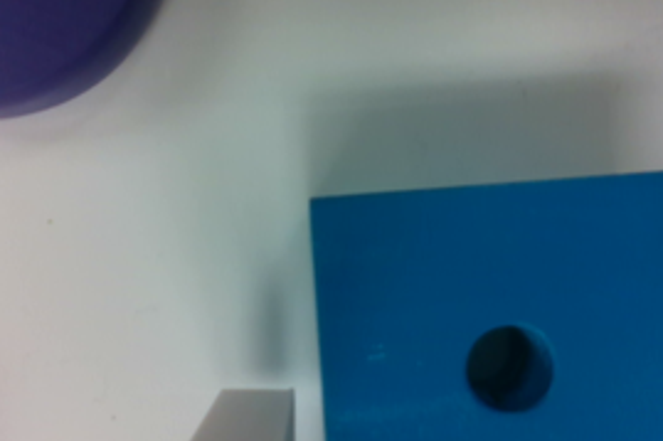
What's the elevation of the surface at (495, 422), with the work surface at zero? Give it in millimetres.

29 mm

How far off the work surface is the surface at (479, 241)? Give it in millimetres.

29 mm

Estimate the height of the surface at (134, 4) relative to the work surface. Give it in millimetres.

15 mm

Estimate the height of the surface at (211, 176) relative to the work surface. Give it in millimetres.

0 mm

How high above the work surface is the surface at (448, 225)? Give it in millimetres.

29 mm

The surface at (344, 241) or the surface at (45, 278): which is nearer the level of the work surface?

the surface at (45, 278)

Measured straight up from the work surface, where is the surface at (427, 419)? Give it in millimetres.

29 mm

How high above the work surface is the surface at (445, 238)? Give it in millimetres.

29 mm

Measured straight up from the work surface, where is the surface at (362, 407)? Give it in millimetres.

29 mm

